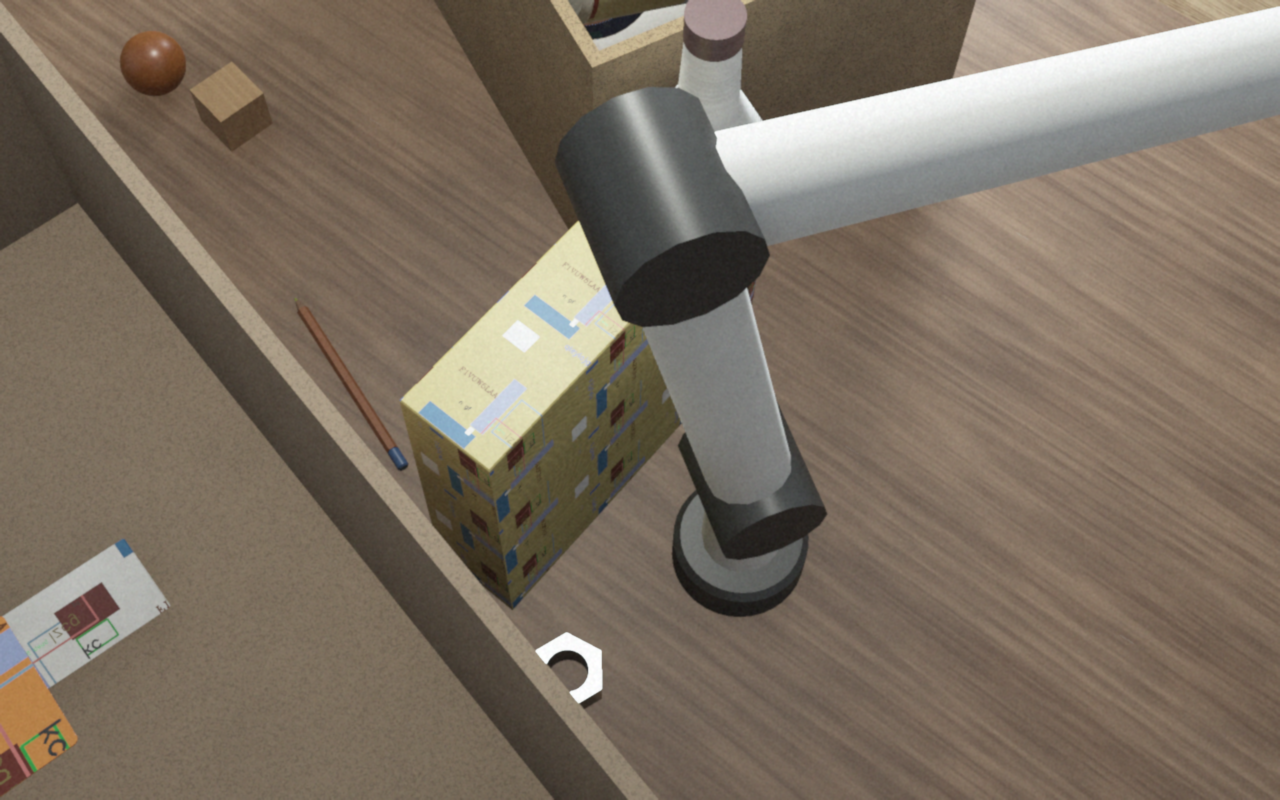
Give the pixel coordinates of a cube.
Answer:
(231,106)

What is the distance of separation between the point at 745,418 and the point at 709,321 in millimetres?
110

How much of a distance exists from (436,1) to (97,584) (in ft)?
1.56

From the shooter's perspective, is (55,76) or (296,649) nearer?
(55,76)

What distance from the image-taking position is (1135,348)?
1.07 meters

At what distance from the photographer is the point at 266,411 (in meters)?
0.94

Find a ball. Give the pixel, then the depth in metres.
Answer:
(153, 63), 1.107 metres

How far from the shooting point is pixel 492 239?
3.597ft

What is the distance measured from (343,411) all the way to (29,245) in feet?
0.79

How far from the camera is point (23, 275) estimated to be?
1.08 m

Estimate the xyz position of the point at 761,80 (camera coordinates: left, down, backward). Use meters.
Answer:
(-0.071, -0.186, -0.981)

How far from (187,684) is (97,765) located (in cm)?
6.4

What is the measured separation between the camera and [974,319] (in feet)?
3.53

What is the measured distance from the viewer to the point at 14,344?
3.461 feet

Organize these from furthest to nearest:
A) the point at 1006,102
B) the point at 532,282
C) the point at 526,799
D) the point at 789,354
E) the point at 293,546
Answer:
the point at 789,354 > the point at 293,546 > the point at 526,799 > the point at 532,282 > the point at 1006,102

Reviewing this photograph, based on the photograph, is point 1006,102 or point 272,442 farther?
point 272,442

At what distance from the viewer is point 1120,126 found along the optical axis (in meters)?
0.68

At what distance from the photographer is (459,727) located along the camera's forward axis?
953 millimetres

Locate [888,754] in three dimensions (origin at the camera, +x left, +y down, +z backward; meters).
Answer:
(-0.140, 0.200, -0.953)
